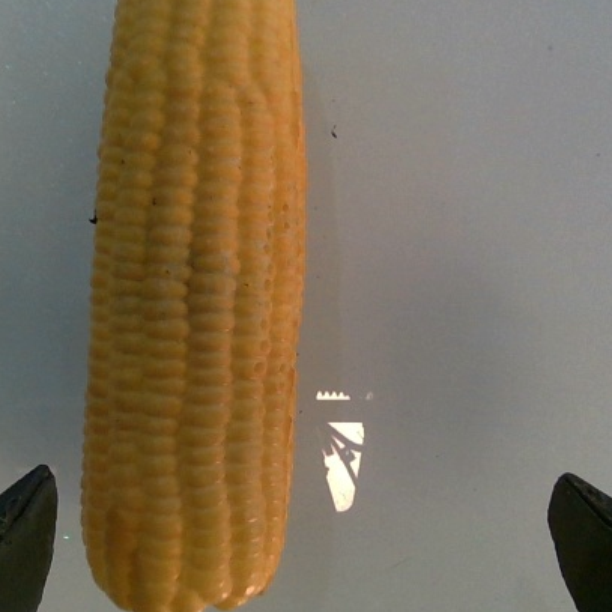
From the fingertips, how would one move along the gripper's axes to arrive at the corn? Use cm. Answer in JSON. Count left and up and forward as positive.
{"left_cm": 1.9, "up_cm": 2.1, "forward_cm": 2.8}
